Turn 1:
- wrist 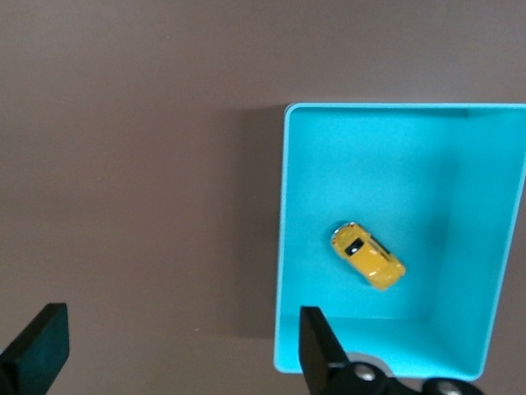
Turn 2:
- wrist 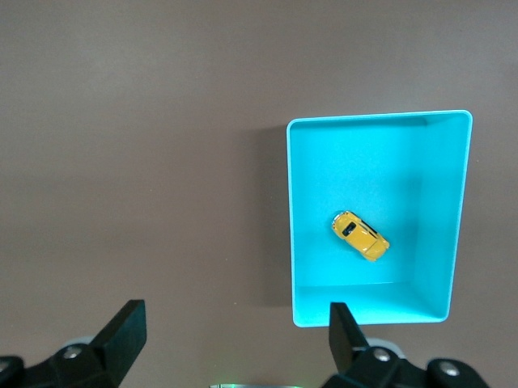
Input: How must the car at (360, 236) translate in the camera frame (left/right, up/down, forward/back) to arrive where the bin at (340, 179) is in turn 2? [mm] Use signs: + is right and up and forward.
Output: [-30, 95, 14]
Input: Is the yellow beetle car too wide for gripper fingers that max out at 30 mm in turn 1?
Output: yes
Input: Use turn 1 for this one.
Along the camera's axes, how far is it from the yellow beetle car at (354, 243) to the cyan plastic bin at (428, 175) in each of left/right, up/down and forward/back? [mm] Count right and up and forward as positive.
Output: [96, 85, 4]
